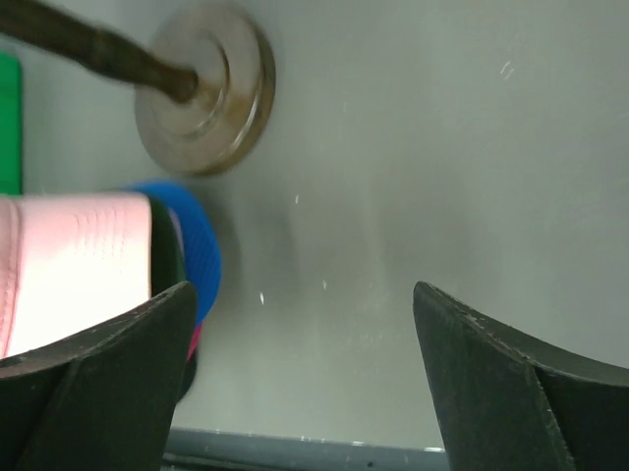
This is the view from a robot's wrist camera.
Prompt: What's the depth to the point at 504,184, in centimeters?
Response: 24 centimeters.

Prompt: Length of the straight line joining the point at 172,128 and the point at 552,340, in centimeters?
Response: 33 centimeters.

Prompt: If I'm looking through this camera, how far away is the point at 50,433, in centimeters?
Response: 7 centimeters.

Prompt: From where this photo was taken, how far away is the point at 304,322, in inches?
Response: 12 inches.

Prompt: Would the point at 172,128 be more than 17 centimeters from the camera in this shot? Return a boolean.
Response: True

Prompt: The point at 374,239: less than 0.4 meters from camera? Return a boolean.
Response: True

